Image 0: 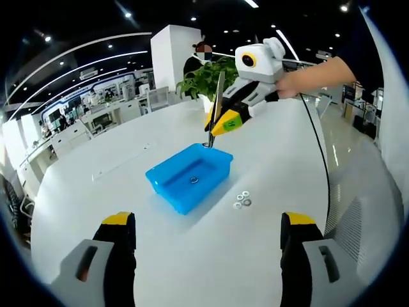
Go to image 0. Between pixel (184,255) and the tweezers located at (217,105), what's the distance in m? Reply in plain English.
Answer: The distance of pixel (184,255) from the tweezers located at (217,105) is about 0.241 m.
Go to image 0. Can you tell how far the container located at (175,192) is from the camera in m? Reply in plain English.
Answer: The distance from the camera to the container located at (175,192) is 0.284 m.
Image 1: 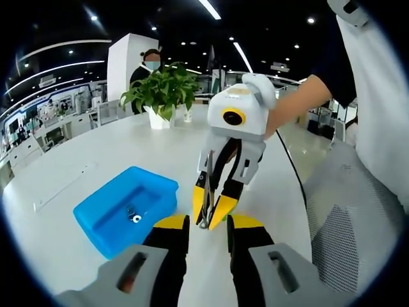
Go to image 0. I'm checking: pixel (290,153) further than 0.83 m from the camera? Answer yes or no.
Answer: no
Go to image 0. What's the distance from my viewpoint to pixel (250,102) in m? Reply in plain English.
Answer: The distance between the lens and pixel (250,102) is 0.187 m.
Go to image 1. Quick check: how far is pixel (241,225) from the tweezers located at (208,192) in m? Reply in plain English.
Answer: The vector from pixel (241,225) to the tweezers located at (208,192) has a length of 0.066 m.
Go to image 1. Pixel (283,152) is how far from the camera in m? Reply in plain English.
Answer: From where the picture was taken, pixel (283,152) is about 0.473 m away.
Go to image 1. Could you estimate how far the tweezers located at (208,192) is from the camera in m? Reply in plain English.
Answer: The picture puts the tweezers located at (208,192) at a depth of 0.146 m.
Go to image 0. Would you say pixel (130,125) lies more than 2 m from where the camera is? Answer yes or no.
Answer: no
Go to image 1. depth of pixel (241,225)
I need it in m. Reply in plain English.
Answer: From where the picture was taken, pixel (241,225) is about 0.085 m away.
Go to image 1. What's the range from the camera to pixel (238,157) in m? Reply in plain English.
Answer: The range from the camera to pixel (238,157) is 0.177 m.
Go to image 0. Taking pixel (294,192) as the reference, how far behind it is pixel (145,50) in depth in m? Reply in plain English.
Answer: Along the depth axis, pixel (145,50) lies beyond pixel (294,192) by 3.252 m.
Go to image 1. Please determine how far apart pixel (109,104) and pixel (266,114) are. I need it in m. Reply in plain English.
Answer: Pixel (266,114) lies at a distance from pixel (109,104) of about 2.612 m.
